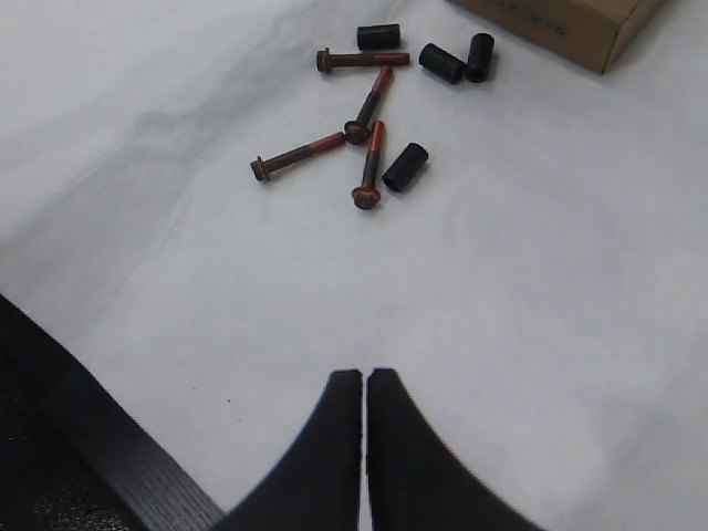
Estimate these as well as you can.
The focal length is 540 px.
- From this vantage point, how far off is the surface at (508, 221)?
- 32.7cm.
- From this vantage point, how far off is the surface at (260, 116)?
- 37.1cm.
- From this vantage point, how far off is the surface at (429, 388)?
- 30.0cm.
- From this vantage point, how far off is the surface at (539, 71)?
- 34.6cm.
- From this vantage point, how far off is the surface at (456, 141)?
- 34.2cm.
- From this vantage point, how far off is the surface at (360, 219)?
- 34.1cm.
